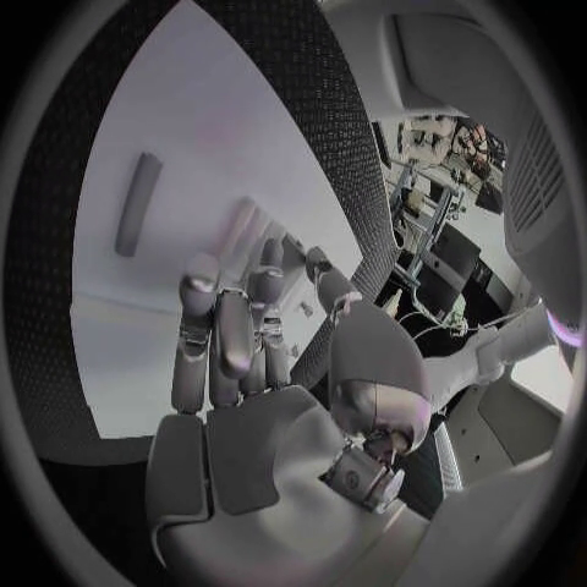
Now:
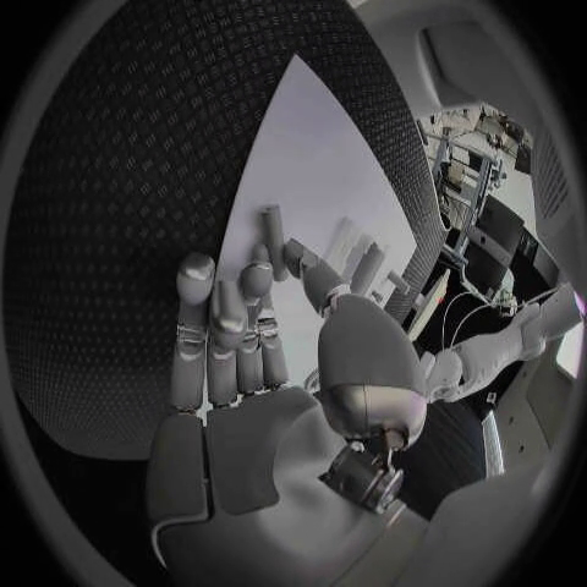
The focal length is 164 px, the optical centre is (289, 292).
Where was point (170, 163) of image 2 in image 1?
moved
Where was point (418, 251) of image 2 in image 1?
[366, 265]
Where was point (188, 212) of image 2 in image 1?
moved
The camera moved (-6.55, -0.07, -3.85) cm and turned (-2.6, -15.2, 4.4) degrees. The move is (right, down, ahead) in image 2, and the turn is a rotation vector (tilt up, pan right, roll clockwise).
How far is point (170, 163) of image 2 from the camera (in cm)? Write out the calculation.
In image 1: it moved, so can't triangulate
Depth by eye ~ 7.6 cm
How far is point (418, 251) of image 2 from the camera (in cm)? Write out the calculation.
In image 1: (366, 265)
Lens distortion: too large to triangulate
Depth by eye ~ 34.4 cm
